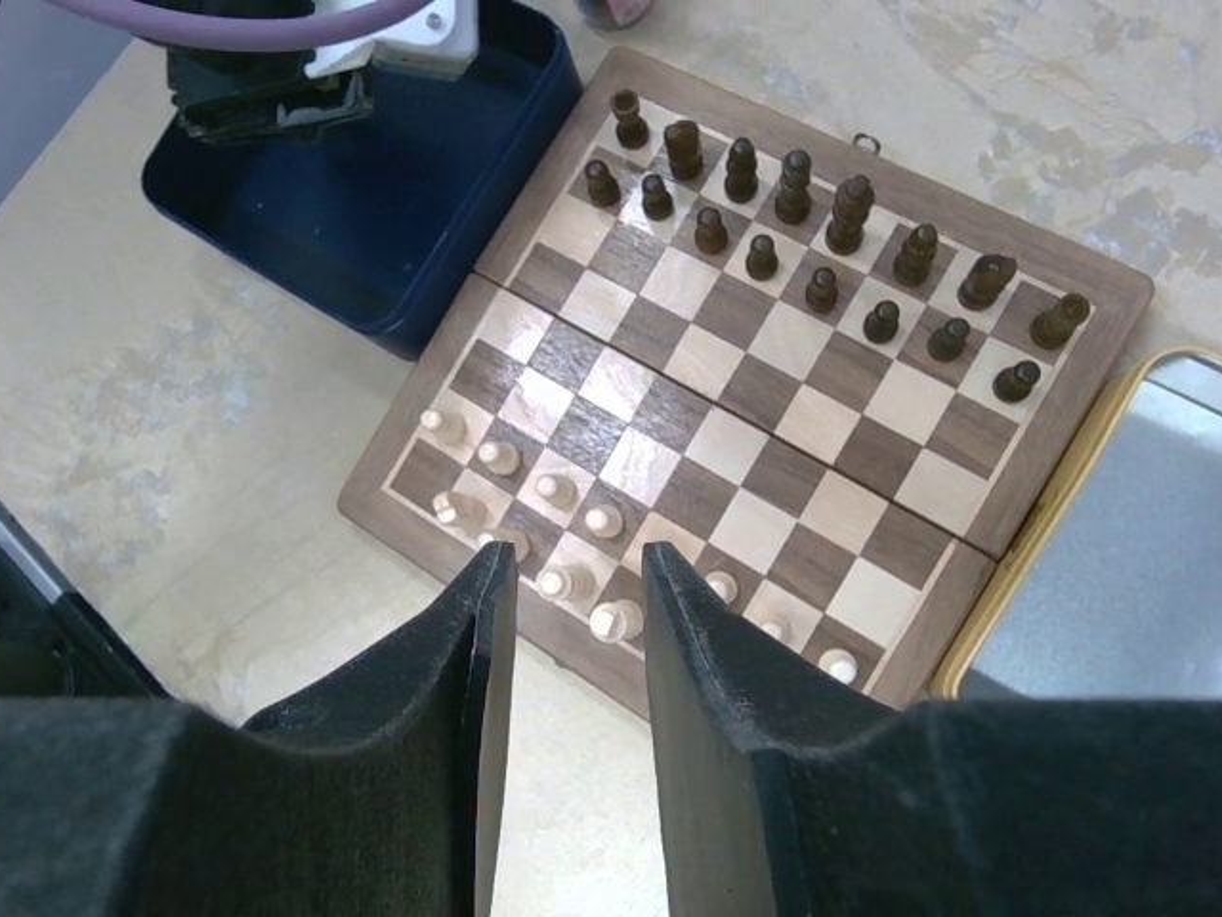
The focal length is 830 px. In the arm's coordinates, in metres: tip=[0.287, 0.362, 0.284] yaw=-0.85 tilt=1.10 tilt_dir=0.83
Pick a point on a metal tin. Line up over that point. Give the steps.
Metal tin: at (1186, 583)
Going straight down, the gripper lands at: (704, 603)
Offset right in the image: about 0.214 m
Offset up in the image: about 0.005 m
Image right, in the arm's axes = (cos(yaw), sin(yaw)) = (cos(-0.85), sin(-0.85)) = (0.660, -0.751)
Image up, in the arm's axes = (-sin(yaw), cos(yaw)) = (0.751, 0.660)
Move = offset right * image right + offset up * image up = 0.214 * (0.660, -0.751) + 0.005 * (0.751, 0.660) = (0.145, -0.157) m
Target = tip + move = (0.287, 0.362) + (0.145, -0.157) = (0.432, 0.205) m
Length of the move = sqrt(0.145^2 + (-0.157)^2) = 0.214 m
Lined up before the move (within 0.02 m)? 0.214 >= 0.02, so no
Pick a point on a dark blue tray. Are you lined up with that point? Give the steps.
Dark blue tray: at (359, 214)
Going straight down, the gripper lands at: (704, 603)
Offset right in the image: about -0.189 m
Offset up in the image: about 0.222 m
Image right, in the arm's axes = (cos(yaw), sin(yaw)) = (cos(-0.85), sin(-0.85)) = (0.660, -0.751)
Image up, in the arm's axes = (-sin(yaw), cos(yaw)) = (0.751, 0.660)
Move = offset right * image right + offset up * image up = -0.189 * (0.660, -0.751) + 0.222 * (0.751, 0.660) = (0.042, 0.288) m
Target = tip + move = (0.287, 0.362) + (0.042, 0.288) = (0.329, 0.650) m
Length of the move = sqrt(0.042^2 + 0.288^2) = 0.291 m
Lined up (within 0.02 m)? 0.291 >= 0.02, so no
